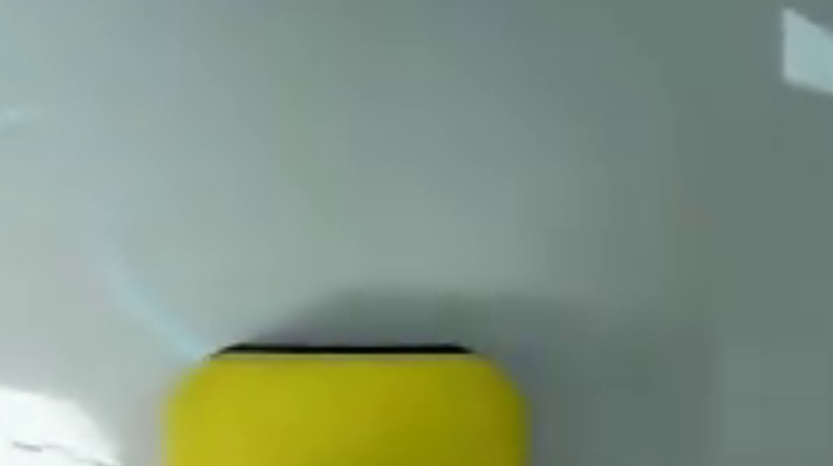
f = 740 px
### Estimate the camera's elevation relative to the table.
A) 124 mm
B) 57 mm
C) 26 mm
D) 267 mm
A

